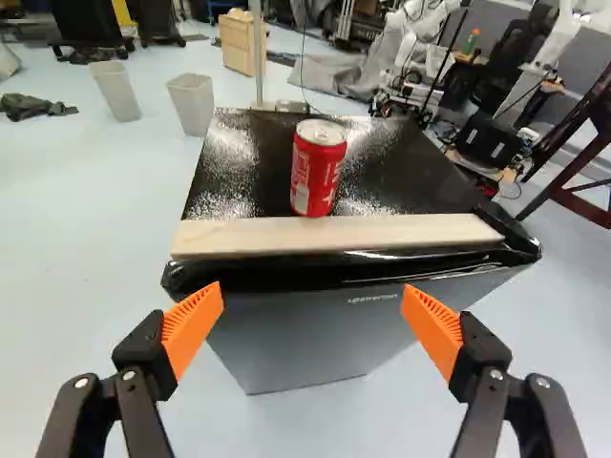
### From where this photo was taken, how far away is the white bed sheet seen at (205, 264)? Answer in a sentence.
I can't spot any white bed sheet.

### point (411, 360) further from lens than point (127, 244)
Nope

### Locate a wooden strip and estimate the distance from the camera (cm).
(333, 234), 28.9 centimeters

